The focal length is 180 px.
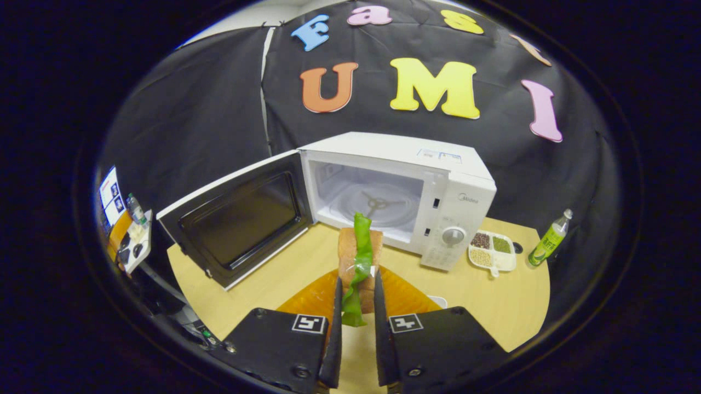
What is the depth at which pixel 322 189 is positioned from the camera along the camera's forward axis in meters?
0.516

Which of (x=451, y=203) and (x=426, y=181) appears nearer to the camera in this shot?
(x=451, y=203)

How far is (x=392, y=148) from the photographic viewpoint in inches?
15.28

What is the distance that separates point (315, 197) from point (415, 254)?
1.048 feet

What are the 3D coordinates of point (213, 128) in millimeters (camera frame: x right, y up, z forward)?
(-799, 472, 674)

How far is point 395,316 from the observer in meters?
0.065

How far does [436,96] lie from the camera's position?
47.6 cm

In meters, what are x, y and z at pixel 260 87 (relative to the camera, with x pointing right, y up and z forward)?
(-0.521, 0.731, 0.688)

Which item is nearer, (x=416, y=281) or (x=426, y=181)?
(x=426, y=181)

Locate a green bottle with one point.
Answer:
(550, 241)

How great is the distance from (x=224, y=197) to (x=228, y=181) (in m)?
0.034

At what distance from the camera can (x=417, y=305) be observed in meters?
0.077

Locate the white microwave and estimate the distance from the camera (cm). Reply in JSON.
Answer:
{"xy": [454, 180], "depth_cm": 23.0}

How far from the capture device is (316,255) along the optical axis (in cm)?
40.7

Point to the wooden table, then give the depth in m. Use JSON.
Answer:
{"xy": [274, 279], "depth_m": 0.332}

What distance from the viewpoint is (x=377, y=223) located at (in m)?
0.454

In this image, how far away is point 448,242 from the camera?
0.930 feet

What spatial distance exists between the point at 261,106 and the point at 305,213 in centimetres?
81.0

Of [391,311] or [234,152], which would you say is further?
[234,152]

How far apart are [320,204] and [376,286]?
0.423 meters
